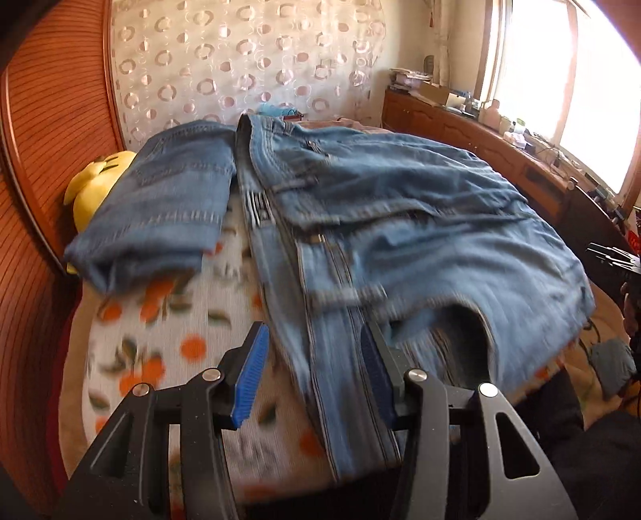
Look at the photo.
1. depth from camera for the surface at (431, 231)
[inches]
8.4 in
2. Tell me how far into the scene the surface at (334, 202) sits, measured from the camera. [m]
0.236 m
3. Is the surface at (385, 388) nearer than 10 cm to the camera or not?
Yes
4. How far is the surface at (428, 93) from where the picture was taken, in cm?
134.1 cm
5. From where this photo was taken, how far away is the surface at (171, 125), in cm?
142.3 cm
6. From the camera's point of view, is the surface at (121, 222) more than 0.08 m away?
Yes
